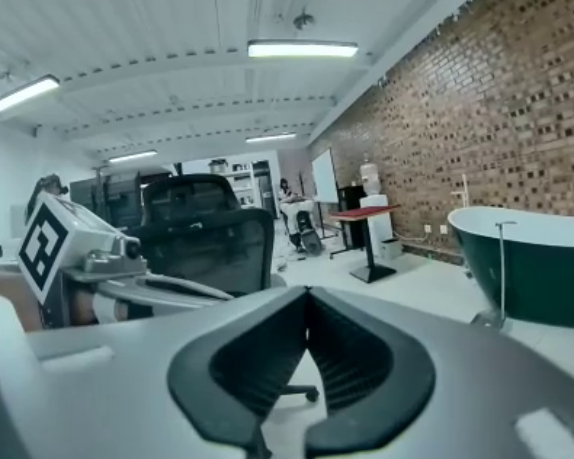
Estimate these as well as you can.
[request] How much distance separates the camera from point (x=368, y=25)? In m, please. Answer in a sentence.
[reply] Point (x=368, y=25) lies at roughly 1.70 m from the camera.
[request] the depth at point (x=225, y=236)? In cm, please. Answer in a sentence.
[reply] From the viewpoint of this photo, point (x=225, y=236) is 67 cm away.
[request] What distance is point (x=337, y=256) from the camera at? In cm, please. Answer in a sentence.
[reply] Point (x=337, y=256) sits 333 cm from the camera.
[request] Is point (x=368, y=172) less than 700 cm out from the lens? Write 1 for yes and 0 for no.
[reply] 1
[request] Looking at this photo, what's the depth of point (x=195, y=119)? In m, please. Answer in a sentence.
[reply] The estimated depth of point (x=195, y=119) from the camera is 3.50 m.
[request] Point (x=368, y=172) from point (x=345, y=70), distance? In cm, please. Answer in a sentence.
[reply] The segment joining point (x=368, y=172) and point (x=345, y=70) has a length of 167 cm.
